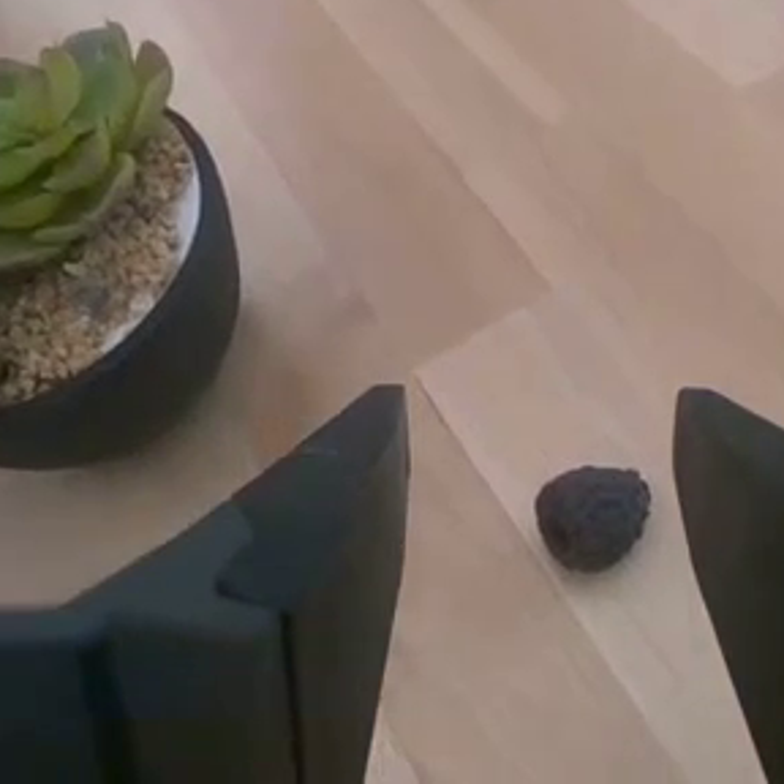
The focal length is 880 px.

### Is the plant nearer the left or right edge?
Left

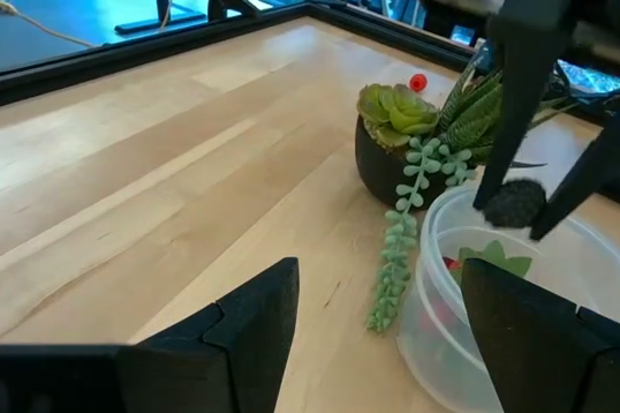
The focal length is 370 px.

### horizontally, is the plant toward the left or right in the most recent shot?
Right

